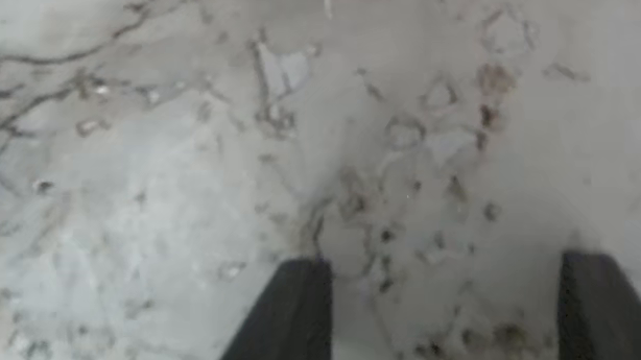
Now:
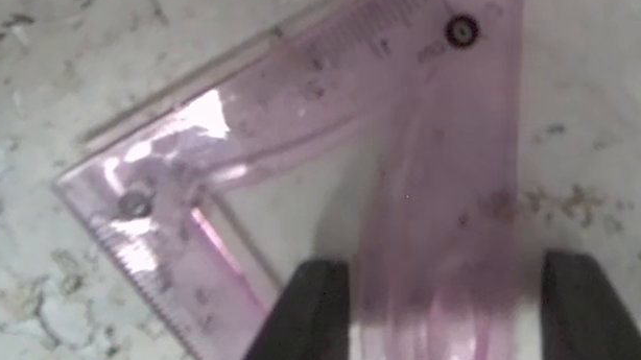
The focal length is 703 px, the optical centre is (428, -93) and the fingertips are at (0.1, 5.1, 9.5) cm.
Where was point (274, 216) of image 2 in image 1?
[568, 129]
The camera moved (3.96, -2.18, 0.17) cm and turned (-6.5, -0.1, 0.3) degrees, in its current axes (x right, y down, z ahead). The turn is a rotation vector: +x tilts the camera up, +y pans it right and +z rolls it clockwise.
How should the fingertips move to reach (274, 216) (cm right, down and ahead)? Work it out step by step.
Same point in image 1: (568, 129)
Lens distortion: small
Corrected for the turn = (568, 129) rotated by (6.5, 0.1, -0.3) degrees = (566, 43)
Parallax in x = 566 - 274 = 292 px
Pixels from centre = 566 - 428 = 138 px
Depth = (focal length * move right - pixels from centre * move ahead) / parallax = (703 * 3.96 - 138 * 0.17) / 292 = (2783.88 - 23.46) / 292 = 2760.42 / 292 = 9.5 cm
Right of the camera ≈ -2.1 cm
Down from the camera ≈ 3.9 cm
From the fingertips = (right, down, depth) - fingertips = (-2.1, 3.9, 9.5) - (0.1, 5.1, 9.5) = (-2.2, -1.2, 0.0) cm
Between the fingers? maybe
